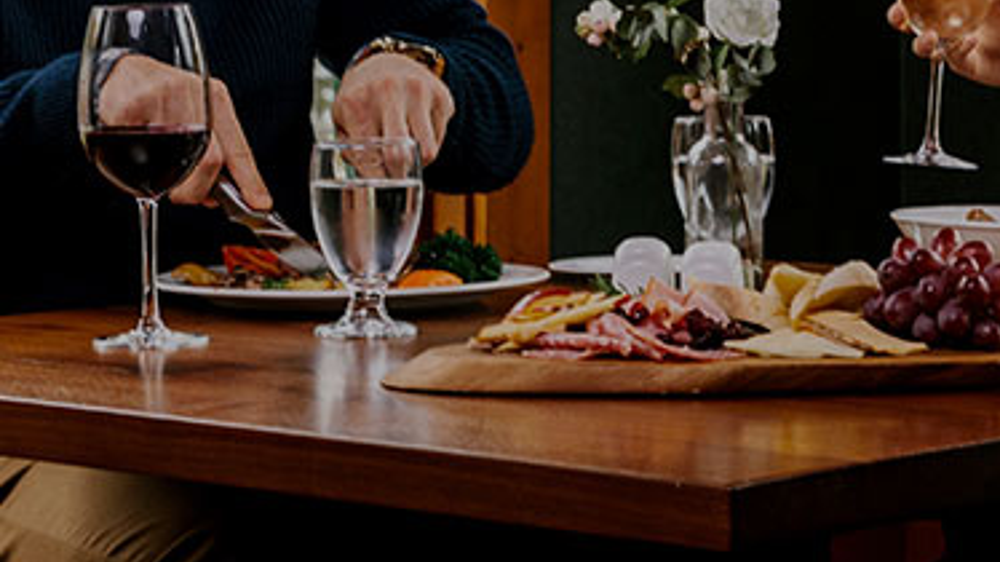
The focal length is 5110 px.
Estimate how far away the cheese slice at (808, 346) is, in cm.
307.5
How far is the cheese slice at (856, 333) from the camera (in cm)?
311.9
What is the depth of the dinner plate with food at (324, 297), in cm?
352.7
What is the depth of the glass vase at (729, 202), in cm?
363.3
